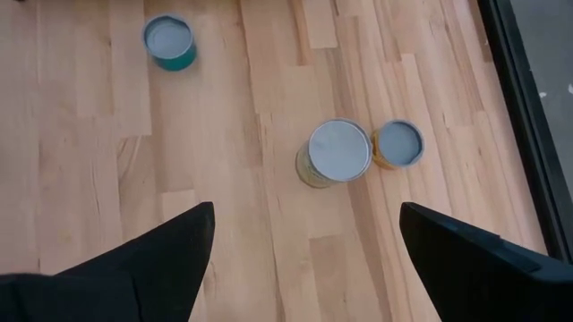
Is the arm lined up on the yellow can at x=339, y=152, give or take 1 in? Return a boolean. False
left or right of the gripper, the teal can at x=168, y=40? left
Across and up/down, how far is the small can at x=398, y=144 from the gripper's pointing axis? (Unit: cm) 14.4 to the right, then 5.7 down
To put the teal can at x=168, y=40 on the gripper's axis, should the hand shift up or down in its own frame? up
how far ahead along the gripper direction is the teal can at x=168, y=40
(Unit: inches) 12.4
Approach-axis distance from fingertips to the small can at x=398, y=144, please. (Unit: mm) 280
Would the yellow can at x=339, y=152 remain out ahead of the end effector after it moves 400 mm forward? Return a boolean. False
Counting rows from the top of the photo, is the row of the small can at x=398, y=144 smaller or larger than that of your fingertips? Smaller
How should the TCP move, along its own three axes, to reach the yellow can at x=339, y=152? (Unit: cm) 4.8 to the right, then 4.1 down, then 19.8 forward
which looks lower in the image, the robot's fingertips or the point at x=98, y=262 The point at x=98, y=262
